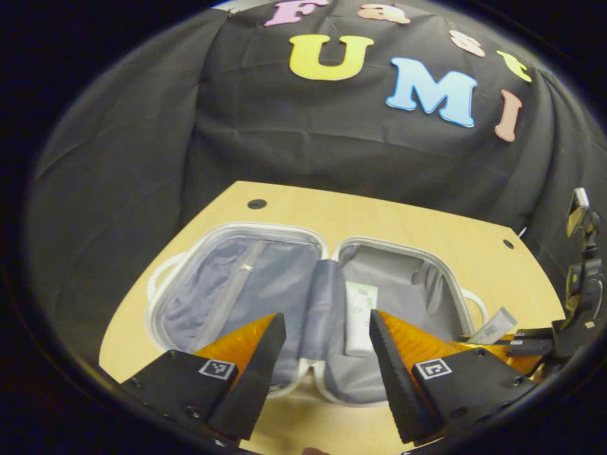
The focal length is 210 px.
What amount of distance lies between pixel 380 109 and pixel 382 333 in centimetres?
91.3

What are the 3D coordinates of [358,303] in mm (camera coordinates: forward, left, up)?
(332, -97, -155)

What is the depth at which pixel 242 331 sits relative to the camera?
0.107m

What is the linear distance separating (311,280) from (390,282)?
179 millimetres

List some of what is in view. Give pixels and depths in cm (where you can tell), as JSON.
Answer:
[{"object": "silver-grey tube", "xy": [493, 327]}, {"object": "wooden bench", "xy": [403, 220], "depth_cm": 65.2}, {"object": "suitcase", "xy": [239, 253], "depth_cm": 39.3}]

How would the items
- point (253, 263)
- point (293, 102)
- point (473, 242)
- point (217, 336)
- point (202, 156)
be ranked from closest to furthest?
point (217, 336) < point (253, 263) < point (473, 242) < point (293, 102) < point (202, 156)

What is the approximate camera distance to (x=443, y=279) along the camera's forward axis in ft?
1.020

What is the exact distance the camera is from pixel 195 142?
1.059 metres

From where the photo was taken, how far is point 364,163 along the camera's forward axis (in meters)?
0.857

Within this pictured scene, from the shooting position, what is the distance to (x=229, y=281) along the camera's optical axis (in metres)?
0.332

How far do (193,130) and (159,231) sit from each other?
28.41 inches

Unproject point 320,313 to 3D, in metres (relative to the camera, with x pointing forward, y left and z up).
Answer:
(0.262, -0.022, -0.139)

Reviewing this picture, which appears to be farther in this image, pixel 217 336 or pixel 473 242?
pixel 473 242

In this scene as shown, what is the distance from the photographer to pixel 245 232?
43.1 centimetres

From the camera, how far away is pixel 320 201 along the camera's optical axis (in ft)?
2.415

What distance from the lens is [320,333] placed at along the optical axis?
0.769 feet

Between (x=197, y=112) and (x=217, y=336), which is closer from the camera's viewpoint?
(x=217, y=336)

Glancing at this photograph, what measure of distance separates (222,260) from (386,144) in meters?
0.816
